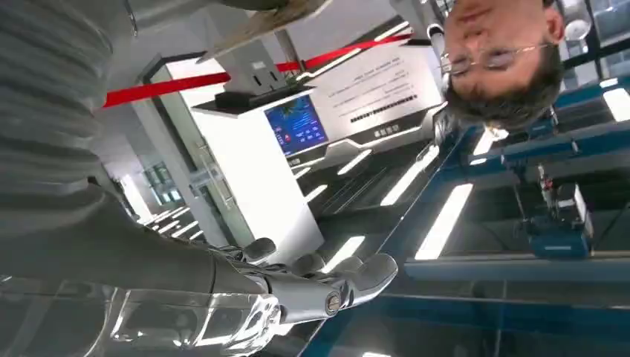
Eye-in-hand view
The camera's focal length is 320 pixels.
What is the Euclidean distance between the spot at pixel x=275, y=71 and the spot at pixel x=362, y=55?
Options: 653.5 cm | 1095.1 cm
653.5 cm
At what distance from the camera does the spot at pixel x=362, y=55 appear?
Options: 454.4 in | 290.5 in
290.5 in
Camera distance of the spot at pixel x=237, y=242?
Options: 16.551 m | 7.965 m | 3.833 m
3.833 m
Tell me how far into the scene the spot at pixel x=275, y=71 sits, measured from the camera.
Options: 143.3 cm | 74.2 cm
143.3 cm
